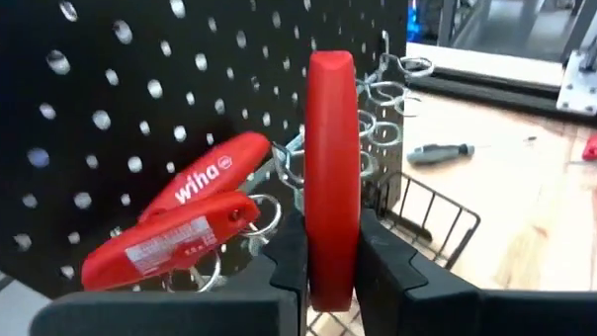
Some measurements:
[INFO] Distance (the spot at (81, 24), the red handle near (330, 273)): 11.9 centimeters
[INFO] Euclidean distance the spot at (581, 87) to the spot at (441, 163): 27.5 centimeters
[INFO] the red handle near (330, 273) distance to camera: 8.5 centimeters
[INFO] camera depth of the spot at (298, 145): 21.4 centimeters
